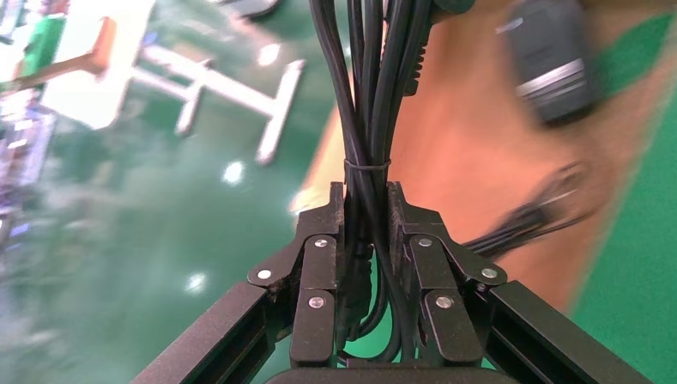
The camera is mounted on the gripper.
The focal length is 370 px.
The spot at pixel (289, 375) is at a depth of 7 centimetres.
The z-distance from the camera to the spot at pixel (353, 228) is 15 centimetres.
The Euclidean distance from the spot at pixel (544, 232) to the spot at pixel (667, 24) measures 16 centimetres.
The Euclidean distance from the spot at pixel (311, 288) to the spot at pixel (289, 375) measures 3 centimetres.
